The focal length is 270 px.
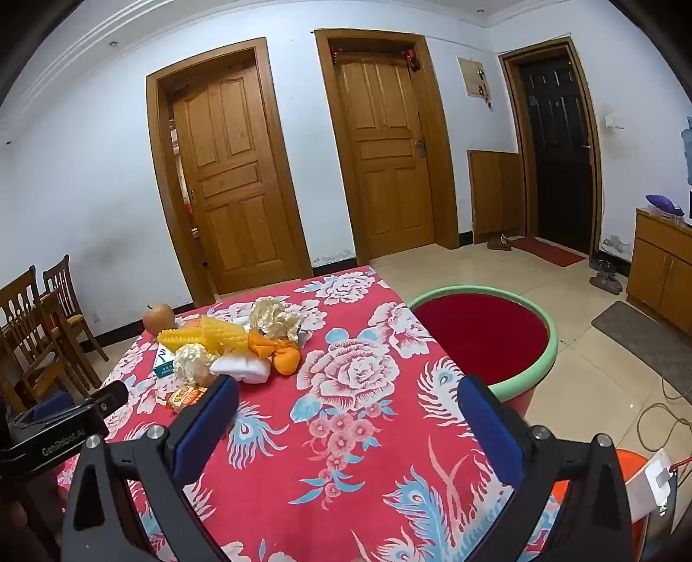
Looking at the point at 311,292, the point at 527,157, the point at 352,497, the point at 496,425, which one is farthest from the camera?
the point at 527,157

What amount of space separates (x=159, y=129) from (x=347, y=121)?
1479 mm

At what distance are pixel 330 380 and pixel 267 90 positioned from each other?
199.7 cm

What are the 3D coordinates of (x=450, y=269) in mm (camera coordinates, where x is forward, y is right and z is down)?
(1851, 760, -226)

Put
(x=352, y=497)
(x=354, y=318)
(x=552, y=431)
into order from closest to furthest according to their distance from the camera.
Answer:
(x=352, y=497) < (x=354, y=318) < (x=552, y=431)

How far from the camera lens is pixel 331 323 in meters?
0.384

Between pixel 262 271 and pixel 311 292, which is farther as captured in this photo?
pixel 262 271

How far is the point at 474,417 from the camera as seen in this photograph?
8.6 centimetres

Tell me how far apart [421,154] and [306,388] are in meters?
2.433

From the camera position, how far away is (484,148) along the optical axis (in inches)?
75.80

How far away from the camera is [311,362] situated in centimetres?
30.9

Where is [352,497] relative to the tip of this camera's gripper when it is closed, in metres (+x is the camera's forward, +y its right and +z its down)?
(0.024, 0.002, 0.105)

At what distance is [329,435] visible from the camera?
210mm

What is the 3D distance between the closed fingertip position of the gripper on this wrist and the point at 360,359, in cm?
17.2

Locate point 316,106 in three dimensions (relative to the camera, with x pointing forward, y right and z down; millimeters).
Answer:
(1516, -221, -1389)

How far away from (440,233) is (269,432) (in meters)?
2.450

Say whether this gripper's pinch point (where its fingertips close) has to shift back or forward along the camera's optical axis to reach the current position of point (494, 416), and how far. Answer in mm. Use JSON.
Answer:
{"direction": "back", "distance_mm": 58}

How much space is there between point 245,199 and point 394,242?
135.2cm

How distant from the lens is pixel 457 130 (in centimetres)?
181.6

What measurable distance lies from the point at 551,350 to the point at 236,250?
2.230m

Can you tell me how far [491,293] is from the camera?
40.4cm

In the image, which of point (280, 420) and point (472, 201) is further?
point (472, 201)

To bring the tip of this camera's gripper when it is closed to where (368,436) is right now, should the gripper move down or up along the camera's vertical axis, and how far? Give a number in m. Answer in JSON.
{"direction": "down", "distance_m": 0.078}

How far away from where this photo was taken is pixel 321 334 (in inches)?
14.22

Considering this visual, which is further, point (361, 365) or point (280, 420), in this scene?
point (361, 365)

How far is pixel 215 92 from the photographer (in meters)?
1.462

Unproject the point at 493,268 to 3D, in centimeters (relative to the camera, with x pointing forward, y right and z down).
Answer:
(174.4, 107.7, -23.6)
